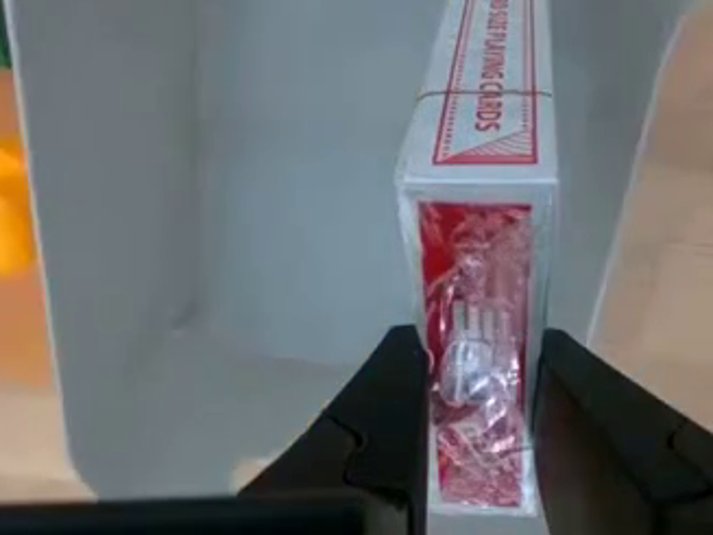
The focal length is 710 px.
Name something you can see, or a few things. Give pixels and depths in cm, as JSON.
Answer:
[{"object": "smooth grey bin", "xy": [153, 169], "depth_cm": 21.4}]

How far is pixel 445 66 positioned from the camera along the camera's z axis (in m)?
0.102

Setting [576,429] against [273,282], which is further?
[273,282]

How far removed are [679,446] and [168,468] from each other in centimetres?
19.2

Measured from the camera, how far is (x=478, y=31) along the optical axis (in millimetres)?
112

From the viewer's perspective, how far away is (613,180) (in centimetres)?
21.5

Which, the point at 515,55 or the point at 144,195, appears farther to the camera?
the point at 144,195

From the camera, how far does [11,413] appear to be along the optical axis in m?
0.317

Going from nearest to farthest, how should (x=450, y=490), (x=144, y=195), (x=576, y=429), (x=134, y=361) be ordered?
(x=576, y=429)
(x=450, y=490)
(x=144, y=195)
(x=134, y=361)

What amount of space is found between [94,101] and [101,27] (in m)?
0.018

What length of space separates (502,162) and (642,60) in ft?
0.465

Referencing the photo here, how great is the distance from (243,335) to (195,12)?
0.118 metres

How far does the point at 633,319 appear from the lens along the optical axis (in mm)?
239

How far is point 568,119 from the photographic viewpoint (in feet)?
0.682

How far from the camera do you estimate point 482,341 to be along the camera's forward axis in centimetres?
8.8

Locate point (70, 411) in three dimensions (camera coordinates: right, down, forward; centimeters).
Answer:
(-7.8, 3.9, 20.2)

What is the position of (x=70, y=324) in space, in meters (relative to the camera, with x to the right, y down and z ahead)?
(-0.075, 0.015, 0.194)

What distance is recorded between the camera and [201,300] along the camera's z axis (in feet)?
0.869
